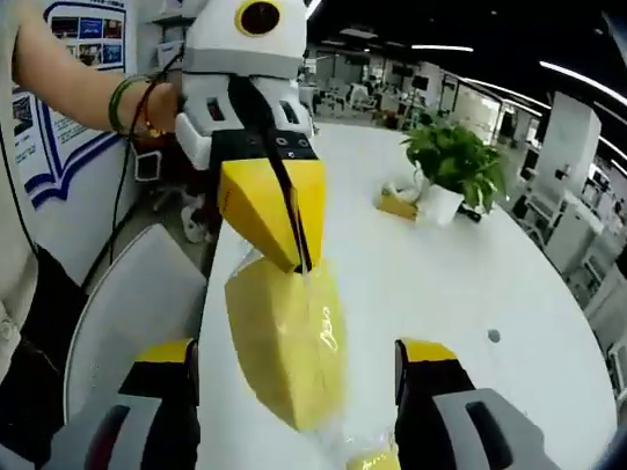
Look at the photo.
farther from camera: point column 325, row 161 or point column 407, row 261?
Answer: point column 325, row 161
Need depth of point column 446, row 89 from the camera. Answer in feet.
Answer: 14.7 feet
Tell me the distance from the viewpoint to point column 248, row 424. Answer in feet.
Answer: 0.9 feet
